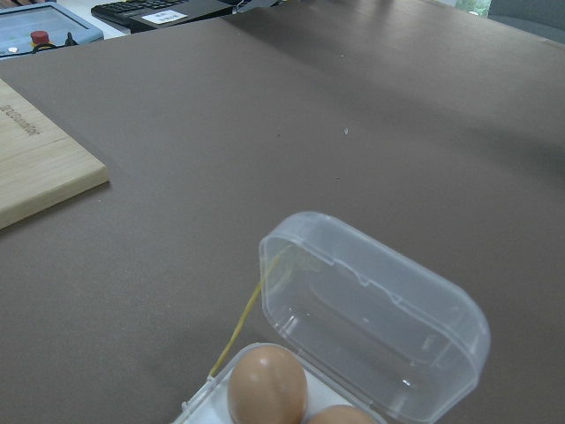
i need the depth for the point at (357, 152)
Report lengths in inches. 18.6 in.
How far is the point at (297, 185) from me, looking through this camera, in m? 0.415 m.
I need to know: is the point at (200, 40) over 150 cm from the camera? No.
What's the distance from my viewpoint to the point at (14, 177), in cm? 34.9 cm.
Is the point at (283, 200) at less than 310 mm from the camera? No.
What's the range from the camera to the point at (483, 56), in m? 0.763 m.
